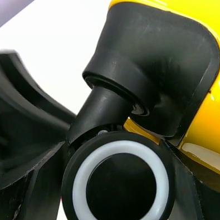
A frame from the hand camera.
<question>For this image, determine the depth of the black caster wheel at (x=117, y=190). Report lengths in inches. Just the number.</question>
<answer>3.8</answer>
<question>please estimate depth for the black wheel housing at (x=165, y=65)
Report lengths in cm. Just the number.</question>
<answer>11.2</answer>
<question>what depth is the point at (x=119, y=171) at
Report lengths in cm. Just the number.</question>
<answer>9.7</answer>
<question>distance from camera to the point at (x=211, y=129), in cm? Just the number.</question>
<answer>10.9</answer>
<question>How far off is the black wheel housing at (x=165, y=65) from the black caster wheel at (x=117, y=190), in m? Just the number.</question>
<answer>0.066</answer>
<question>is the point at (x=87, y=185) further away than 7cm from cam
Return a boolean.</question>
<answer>True</answer>
